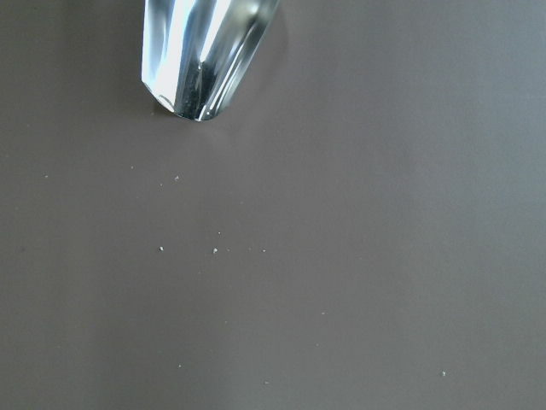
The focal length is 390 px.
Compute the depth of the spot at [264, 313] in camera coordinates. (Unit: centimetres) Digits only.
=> 29
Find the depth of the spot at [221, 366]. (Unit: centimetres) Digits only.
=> 29
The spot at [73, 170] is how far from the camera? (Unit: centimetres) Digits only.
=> 31
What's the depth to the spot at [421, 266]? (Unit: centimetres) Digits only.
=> 29
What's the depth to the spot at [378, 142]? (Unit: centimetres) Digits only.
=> 30
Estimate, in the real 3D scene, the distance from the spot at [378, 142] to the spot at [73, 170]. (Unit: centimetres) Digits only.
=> 24
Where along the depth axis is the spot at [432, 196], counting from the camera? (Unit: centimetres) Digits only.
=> 30
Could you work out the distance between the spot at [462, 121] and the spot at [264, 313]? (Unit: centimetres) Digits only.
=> 21
